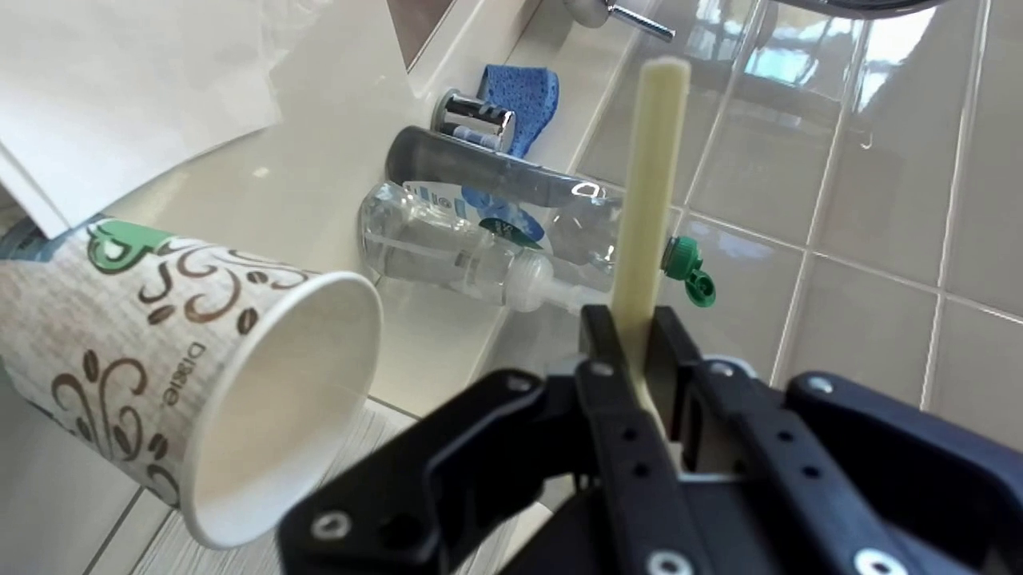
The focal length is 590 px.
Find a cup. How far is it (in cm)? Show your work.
Location: (172, 327)
Edges: (148, 489), (204, 241)
Apparent size = sqrt((204 - 148)^2 + (489 - 241)^2) = 254 px
Real size: about 7.3 cm
Distance = focal length * real size / apparent size = 590 * 7.3 / 254 = 17.0 cm
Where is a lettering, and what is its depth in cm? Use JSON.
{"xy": [184, 374], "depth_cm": 14.9}
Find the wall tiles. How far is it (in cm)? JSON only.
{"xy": [887, 192], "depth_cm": 48.7}
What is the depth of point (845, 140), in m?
0.507
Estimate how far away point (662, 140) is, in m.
0.139
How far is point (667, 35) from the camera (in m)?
0.501
